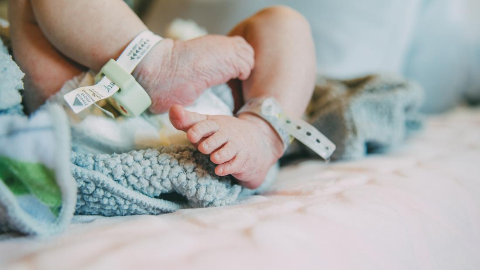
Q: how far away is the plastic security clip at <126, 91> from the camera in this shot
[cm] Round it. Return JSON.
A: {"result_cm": 32}
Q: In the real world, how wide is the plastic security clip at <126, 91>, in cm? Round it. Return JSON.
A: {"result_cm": 2}
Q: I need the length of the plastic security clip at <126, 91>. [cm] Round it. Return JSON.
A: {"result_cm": 4}
